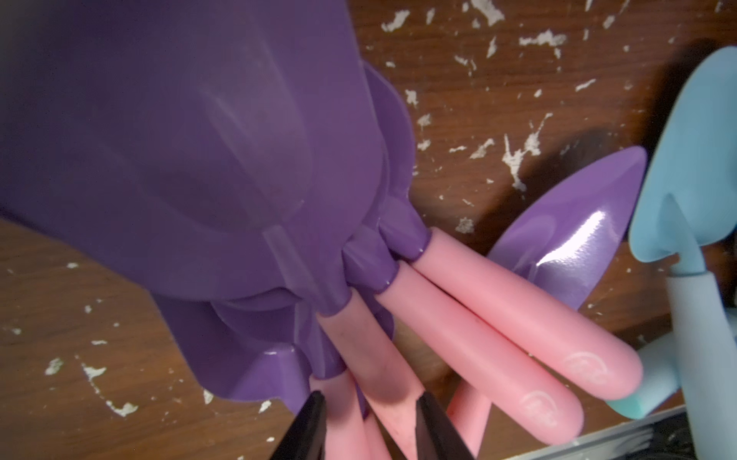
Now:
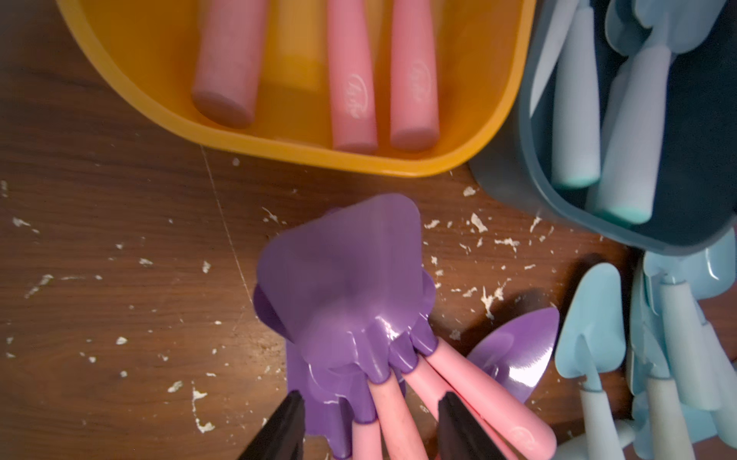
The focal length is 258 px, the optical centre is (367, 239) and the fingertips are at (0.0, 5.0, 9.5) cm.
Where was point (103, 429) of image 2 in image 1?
out of view
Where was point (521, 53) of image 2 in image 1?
out of view
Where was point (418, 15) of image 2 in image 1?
out of view
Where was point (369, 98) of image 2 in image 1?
out of view
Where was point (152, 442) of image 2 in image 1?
[60, 437]
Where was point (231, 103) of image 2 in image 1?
out of view
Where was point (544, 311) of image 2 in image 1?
[612, 159]
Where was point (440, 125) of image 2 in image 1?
out of view
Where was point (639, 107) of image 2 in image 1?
out of view
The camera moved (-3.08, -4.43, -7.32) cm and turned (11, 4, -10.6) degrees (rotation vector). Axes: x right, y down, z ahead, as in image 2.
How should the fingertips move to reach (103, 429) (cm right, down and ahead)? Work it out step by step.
Same point in image 1: out of view, so can't triangulate
Depth by eye ≈ 16.2 cm
Right of the camera ≈ -16.8 cm
Down from the camera ≈ 11.2 cm
From the fingertips = (right, down, depth) − fingertips = (-16.8, 11.2, 16.2) − (0.0, 5.0, 9.5) = (-16.8, 6.2, 6.7) cm
If I closed now, would that point be between the fingertips? no
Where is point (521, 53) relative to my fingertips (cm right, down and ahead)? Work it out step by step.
Same point in image 1: out of view, so can't triangulate
Depth by eye ≈ 10.6 cm
Right of the camera ≈ 6.3 cm
Down from the camera ≈ -7.2 cm
From the fingertips = (right, down, depth) − fingertips = (6.3, -7.2, 10.6) − (0.0, 5.0, 9.5) = (6.3, -12.2, 1.1) cm
If I closed now, would that point be between the fingertips? no
